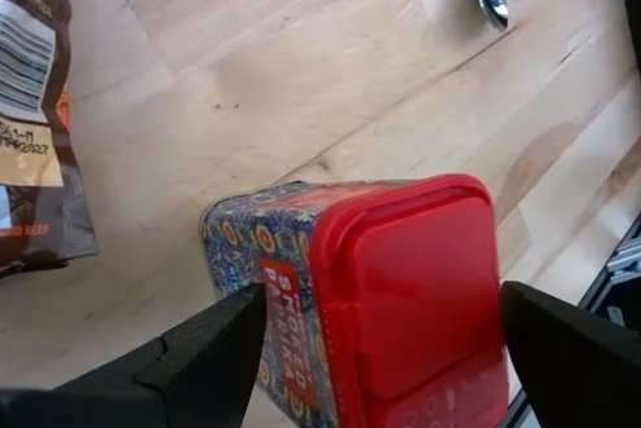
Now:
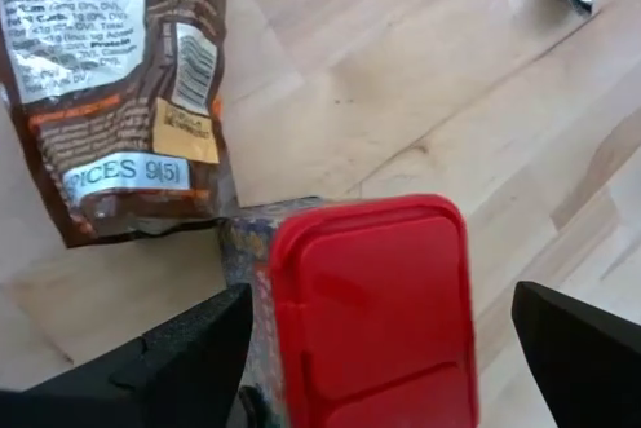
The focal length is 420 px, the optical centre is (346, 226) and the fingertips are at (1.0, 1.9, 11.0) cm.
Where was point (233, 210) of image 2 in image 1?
[89, 245]
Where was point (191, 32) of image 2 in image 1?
[5, 9]
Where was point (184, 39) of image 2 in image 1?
out of view
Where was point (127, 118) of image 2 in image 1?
out of view
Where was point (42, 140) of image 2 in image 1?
out of view
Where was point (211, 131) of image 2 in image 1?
[51, 143]
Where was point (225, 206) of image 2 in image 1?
[74, 242]
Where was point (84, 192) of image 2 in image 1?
out of view
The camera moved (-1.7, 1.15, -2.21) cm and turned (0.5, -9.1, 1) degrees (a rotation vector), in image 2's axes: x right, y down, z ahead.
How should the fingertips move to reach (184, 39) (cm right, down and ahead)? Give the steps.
Match in image 1: out of view, so can't triangulate
Estimated depth ≈ 12.0 cm
Right of the camera = (x - centre x) * depth / focal length = (184 - 346) * 12.0 / 420 = -4.6 cm
Down from the camera = (y - centre y) * depth / focal length = (39 - 226) * 12.0 / 420 = -5.3 cm
Offset = (right, down, depth) - fingertips = (-4.6, -5.3, 12.0) - (1.0, 1.9, 11.0) = (-5.6, -7.2, 1.0) cm
Would closing now pinch that exact spot? no
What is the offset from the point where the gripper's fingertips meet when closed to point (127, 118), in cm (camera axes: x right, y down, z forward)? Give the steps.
Match in image 1: out of view, so can't triangulate
Estimated depth ≈ 10.9 cm
Right of the camera = (x - centre x) * depth / focal length = (127 - 346) * 10.9 / 420 = -5.7 cm
Down from the camera = (y - centre y) * depth / focal length = (118 - 226) * 10.9 / 420 = -2.8 cm
Offset = (right, down, depth) - fingertips = (-5.7, -2.8, 10.9) - (1.0, 1.9, 11.0) = (-6.7, -4.7, -0.1) cm
Would closing now pinch that exact spot? no
